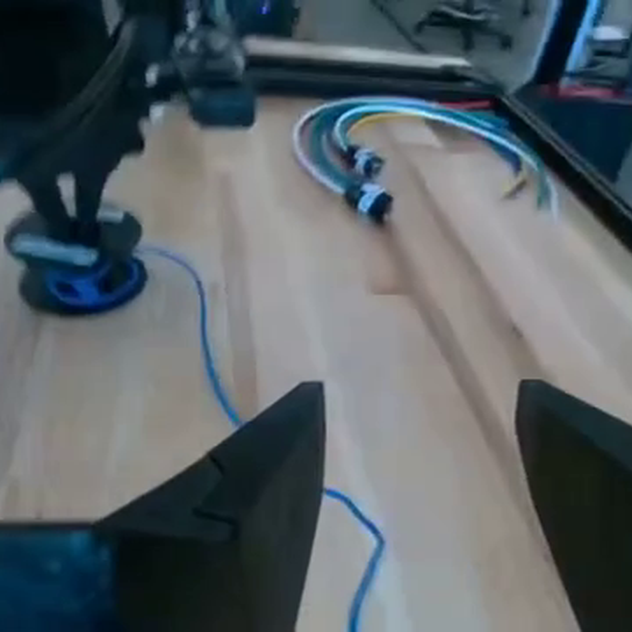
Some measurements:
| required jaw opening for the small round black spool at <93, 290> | 2.5 cm |
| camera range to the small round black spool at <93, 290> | 30.2 cm |
